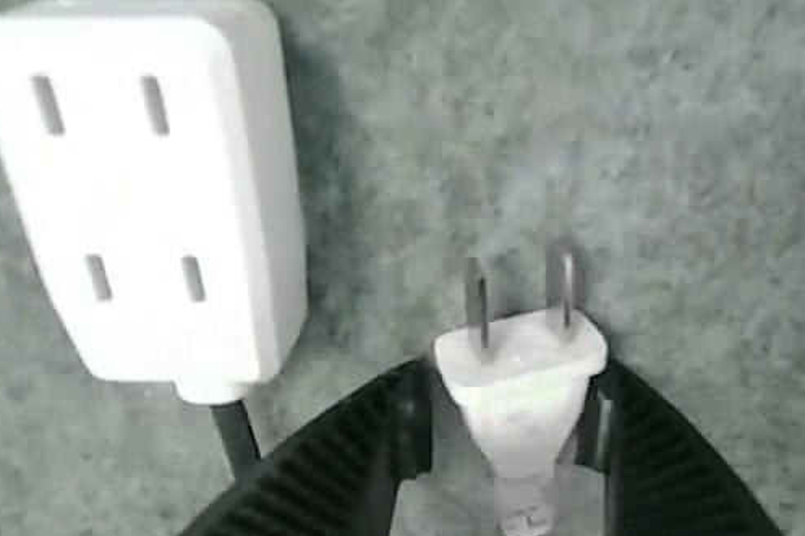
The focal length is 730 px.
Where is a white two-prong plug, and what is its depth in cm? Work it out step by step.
Pixel: (519, 371)
Edge pixels: (464, 414), (606, 358)
Apparent span = √((606 - 464)² + (414 - 358)²) = 153 px
True span ≈ 2.3 cm
Distance = focal length × true span / apparent span = 730 × 2.3 / 153 = 11.0 cm
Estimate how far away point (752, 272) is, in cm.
11.9
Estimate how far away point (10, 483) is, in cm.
13.6
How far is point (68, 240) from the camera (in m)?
0.095
